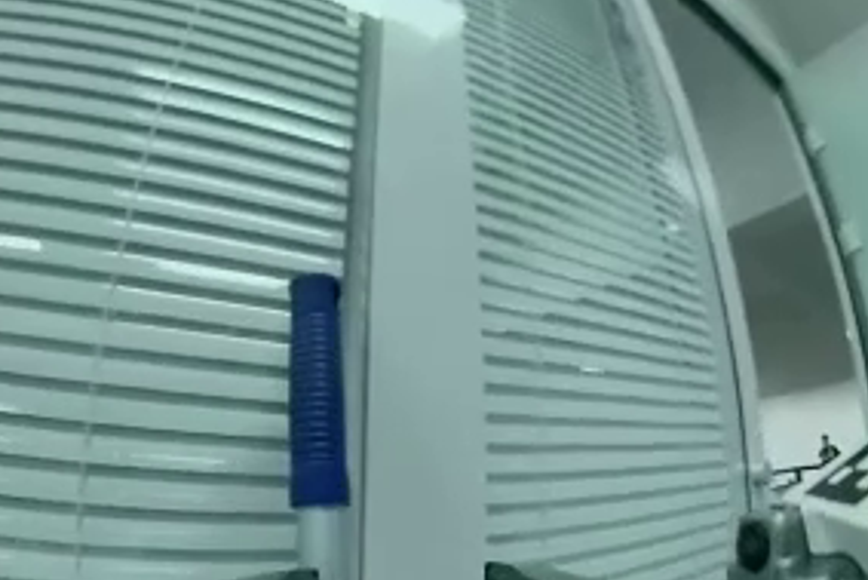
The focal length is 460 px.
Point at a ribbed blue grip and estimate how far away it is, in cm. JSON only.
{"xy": [317, 467], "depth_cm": 22.8}
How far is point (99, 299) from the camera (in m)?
0.257
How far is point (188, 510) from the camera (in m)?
0.250
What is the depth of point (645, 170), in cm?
55.1
